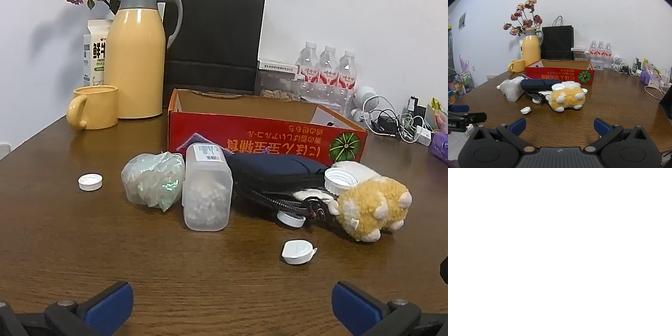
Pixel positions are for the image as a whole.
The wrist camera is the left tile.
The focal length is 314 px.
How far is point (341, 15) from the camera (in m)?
0.777
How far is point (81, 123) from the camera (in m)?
0.534
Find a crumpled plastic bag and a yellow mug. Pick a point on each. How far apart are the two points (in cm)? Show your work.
Crumpled plastic bag: at (152, 180), depth ≈ 29.5 cm
Yellow mug: at (95, 107), depth ≈ 54.1 cm
Difference across the image ≈ 25.0 cm
Depth difference = 54.1 - 29.5 = 24.6 cm
Distance = √(difference across the image² + depth difference²) = √(25.0² + 24.6²) = 35.1 cm
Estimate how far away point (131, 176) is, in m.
0.300
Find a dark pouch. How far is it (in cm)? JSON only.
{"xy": [277, 175], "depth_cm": 29.4}
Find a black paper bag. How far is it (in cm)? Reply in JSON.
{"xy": [214, 41], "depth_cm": 71.1}
